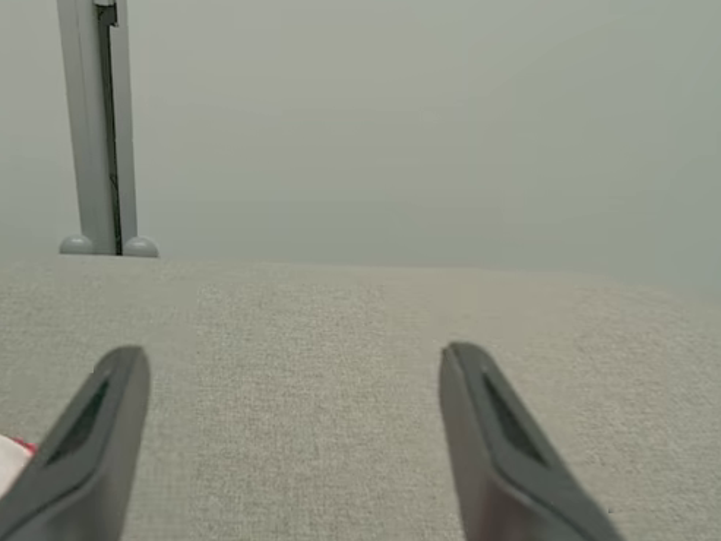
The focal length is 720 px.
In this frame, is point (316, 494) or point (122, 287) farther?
point (122, 287)

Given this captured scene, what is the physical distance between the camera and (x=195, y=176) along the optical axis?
2.615 ft

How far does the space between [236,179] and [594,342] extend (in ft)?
1.587

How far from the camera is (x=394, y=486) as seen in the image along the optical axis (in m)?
0.286

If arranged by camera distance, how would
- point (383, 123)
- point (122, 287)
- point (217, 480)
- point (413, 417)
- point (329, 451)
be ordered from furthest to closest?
point (383, 123) > point (122, 287) > point (413, 417) > point (329, 451) > point (217, 480)

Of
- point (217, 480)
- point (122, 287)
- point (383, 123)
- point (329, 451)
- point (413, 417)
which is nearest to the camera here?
point (217, 480)

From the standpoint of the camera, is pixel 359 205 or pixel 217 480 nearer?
pixel 217 480

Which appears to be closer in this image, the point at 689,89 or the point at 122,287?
the point at 122,287

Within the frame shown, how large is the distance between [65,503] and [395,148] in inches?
29.73

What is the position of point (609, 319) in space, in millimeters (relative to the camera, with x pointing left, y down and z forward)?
(-152, 31, 466)

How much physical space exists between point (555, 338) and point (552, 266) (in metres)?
0.484

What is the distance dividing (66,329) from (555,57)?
0.604 meters

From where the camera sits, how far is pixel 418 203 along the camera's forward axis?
33.09 inches

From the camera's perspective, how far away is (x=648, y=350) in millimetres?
431

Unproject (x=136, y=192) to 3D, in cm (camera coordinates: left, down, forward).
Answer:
(25.2, -8.8, 79.7)

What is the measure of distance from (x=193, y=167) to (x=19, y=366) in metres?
0.493

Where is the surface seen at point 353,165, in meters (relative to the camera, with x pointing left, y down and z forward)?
(0.010, -0.115, 0.813)

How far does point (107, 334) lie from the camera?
0.365 m

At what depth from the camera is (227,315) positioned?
0.405 meters

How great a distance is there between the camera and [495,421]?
0.089m

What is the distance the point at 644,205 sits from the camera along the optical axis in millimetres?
871

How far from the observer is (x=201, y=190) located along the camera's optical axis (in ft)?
2.643

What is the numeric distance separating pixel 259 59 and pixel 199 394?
50.8 centimetres
